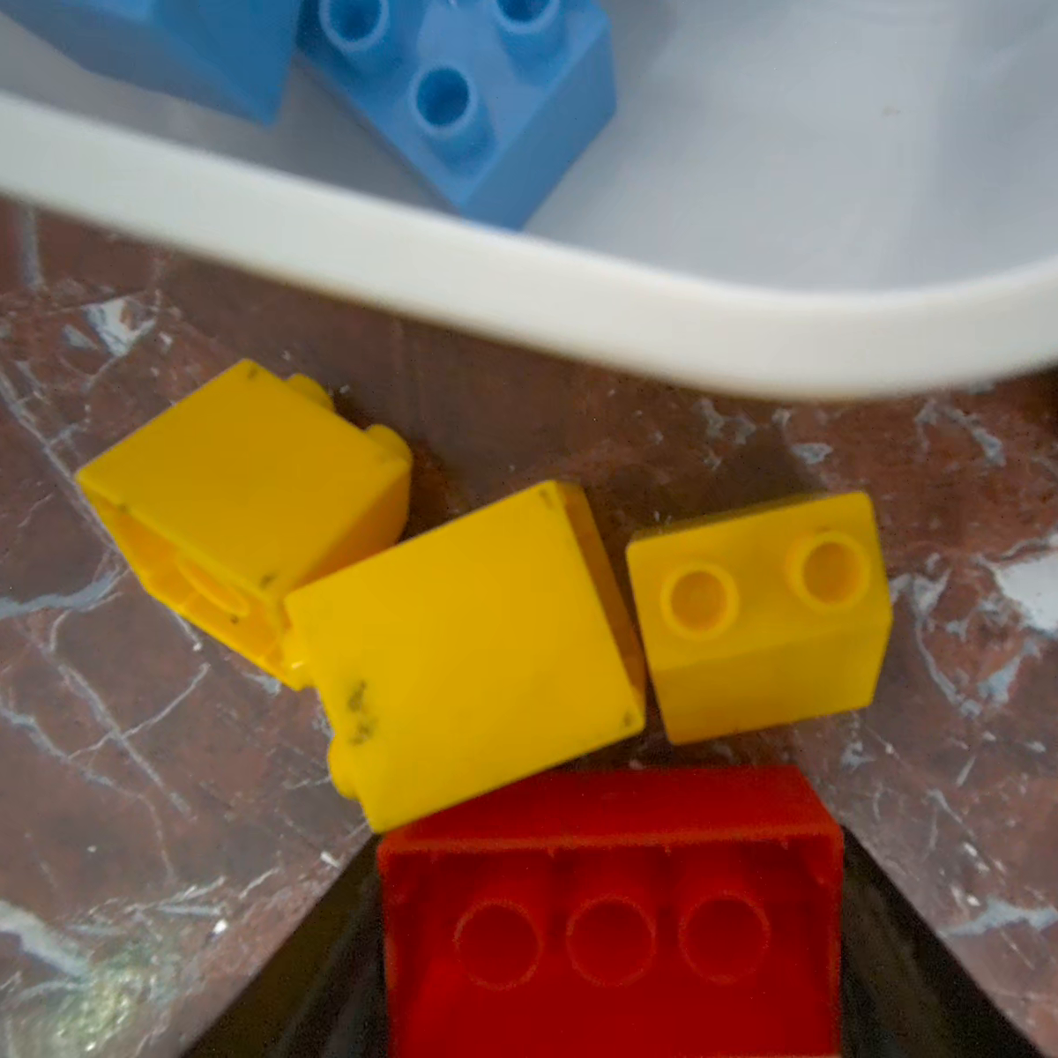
The breadth of the yellow brick at pixel x=759, y=589 is about 3.1 cm.
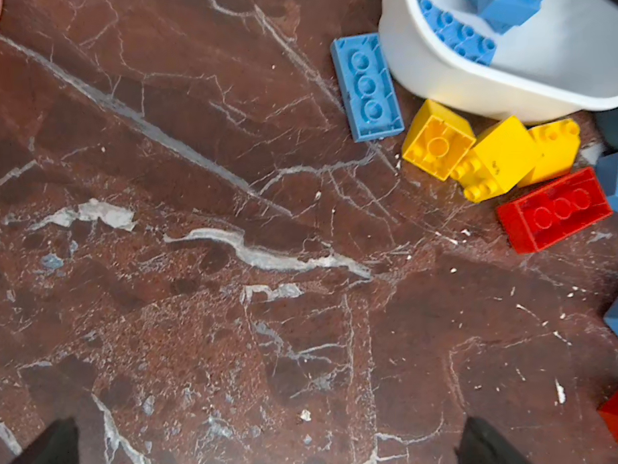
The breadth of the yellow block at pixel x=438, y=142 is about 3.7 cm.
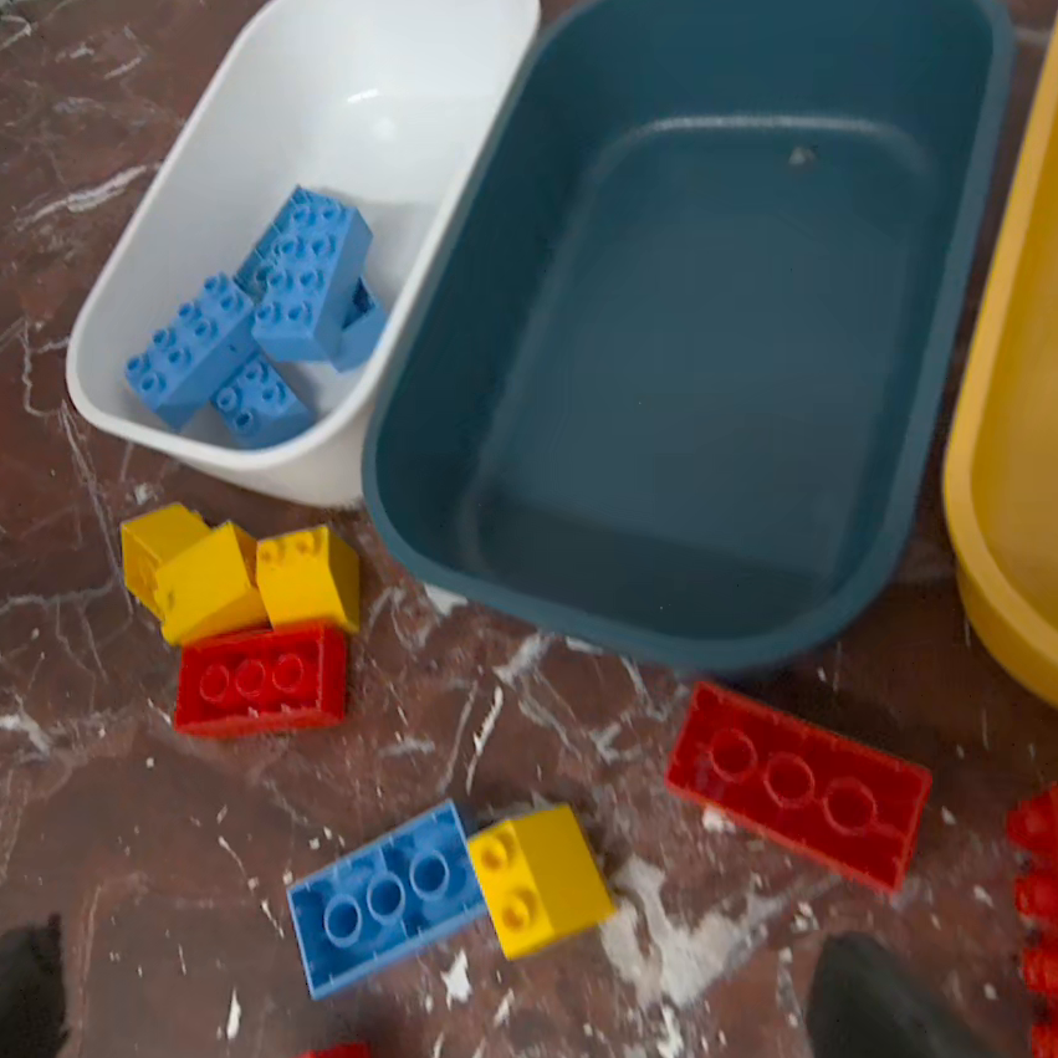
The breadth of the yellow oblong brick at pixel x=533, y=863 is about 3.5 cm.
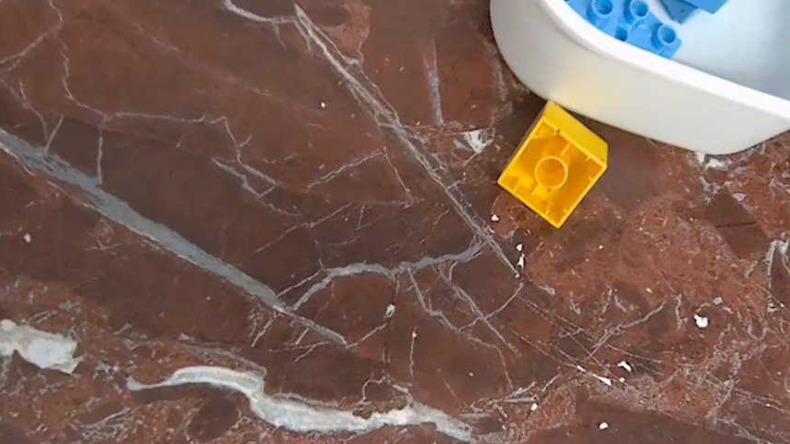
The breadth of the yellow lego at pixel x=557, y=167 is about 3.3 cm.
